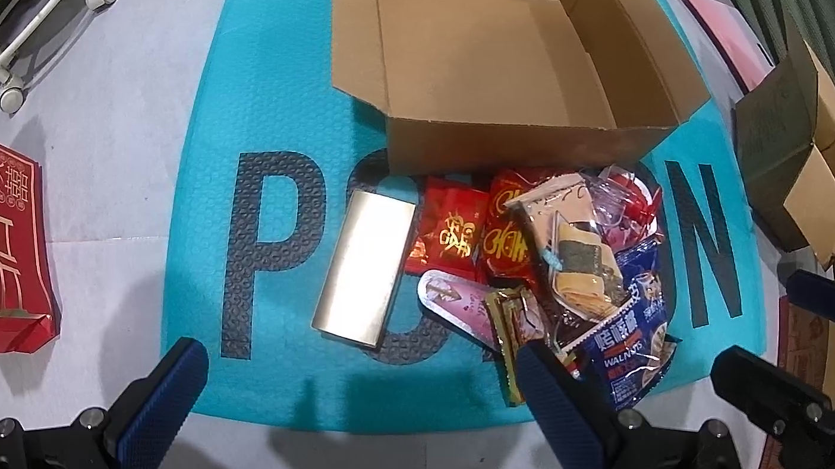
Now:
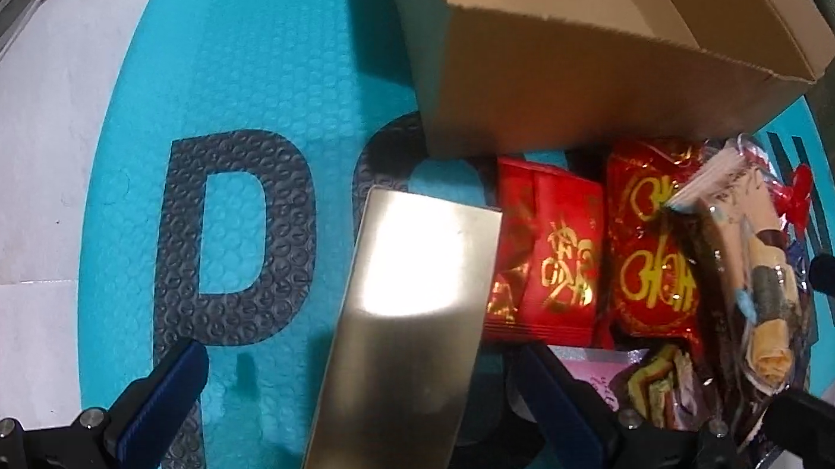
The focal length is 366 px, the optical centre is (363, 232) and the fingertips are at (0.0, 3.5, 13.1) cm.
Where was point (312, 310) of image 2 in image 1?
[321, 252]
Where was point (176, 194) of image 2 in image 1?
[243, 186]
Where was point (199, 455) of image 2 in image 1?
[248, 336]
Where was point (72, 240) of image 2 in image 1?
[162, 210]
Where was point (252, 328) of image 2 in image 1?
[287, 261]
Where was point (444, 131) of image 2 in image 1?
[397, 163]
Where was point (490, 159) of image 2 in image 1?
[424, 178]
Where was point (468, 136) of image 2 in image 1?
[411, 166]
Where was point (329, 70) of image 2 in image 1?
[337, 119]
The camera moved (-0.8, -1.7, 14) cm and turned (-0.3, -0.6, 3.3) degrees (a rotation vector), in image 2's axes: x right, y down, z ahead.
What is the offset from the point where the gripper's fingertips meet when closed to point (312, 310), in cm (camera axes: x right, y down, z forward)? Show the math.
Same point in image 1: (321, 252)
Lens distortion: small
Corrected for the turn = (321, 252) rotated by (0.3, 0.6, -3.3) degrees = (326, 252)
Parallax in y = 252 - 310 = -58 px
Pixels from centre = 252 - 232 = 20 px
Depth = (focal length * move down - pixels from centre * move ahead) / parallax = (366 * (-1.7) - 20 * 14) / (-58) = (-622.2 - 280) / (-58) = -902.2 / (-58) = 15.6 cm
Right of the camera = (x - centre x) * depth / focal length = (312 - 363) * 15.6 / 366 = -2.2 cm
Down from the camera = (y - centre y) * depth / focal length = (310 - 232) * 15.6 / 366 = 3.3 cm
Offset = (right, down, depth) - fingertips = (-2.2, 3.3, 15.6) - (0.0, 3.5, 13.1) = (-2.2, -0.2, 2.5) cm
Would closing now pinch that exact spot? no
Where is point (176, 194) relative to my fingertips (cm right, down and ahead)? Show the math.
Same point in image 1: (243, 186)
Lens distortion: too large to triangulate
Depth ~ 17.3 cm
Right of the camera ~ -9.8 cm
Down from the camera ~ -2.0 cm
Offset = (right, down, depth) - fingertips = (-9.8, -2.0, 17.3) - (0.0, 3.5, 13.1) = (-9.8, -5.5, 4.2) cm
Would closing now pinch that exact spot? no
